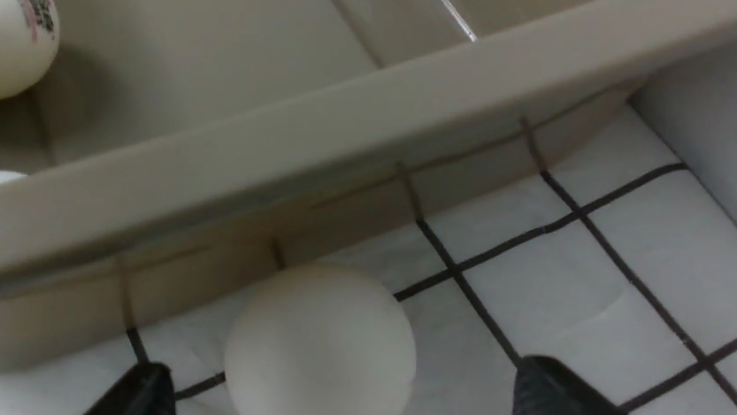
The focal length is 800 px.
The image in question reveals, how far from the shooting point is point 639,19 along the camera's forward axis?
0.137m

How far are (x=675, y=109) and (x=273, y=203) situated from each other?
159 mm

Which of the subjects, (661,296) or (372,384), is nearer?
(372,384)

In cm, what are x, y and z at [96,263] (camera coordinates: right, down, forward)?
(-3.7, 0.8, 10.6)

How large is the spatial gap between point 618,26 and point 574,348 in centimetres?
9.3

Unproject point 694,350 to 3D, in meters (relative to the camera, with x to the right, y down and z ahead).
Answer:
(0.080, 0.035, 0.204)

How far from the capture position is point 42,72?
0.712ft

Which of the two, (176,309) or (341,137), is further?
(176,309)

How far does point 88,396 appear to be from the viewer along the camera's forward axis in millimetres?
182

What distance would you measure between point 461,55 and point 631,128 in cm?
13.2

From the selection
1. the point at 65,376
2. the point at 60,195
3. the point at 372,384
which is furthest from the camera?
the point at 65,376

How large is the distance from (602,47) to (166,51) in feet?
0.494

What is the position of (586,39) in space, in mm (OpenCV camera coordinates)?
(35, -27, 133)

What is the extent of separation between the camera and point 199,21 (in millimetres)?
253

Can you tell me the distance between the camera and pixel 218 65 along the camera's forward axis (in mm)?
243

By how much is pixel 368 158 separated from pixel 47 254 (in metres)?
0.046

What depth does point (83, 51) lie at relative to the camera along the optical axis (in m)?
0.240

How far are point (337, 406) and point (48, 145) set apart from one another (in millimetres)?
118

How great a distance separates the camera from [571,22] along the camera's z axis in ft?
0.443

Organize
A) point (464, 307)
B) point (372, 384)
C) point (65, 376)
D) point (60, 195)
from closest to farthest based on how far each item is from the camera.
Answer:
1. point (60, 195)
2. point (372, 384)
3. point (65, 376)
4. point (464, 307)

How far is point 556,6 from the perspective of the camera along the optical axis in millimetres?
230

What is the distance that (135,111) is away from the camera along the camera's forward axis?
0.751ft

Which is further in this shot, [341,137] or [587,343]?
[587,343]
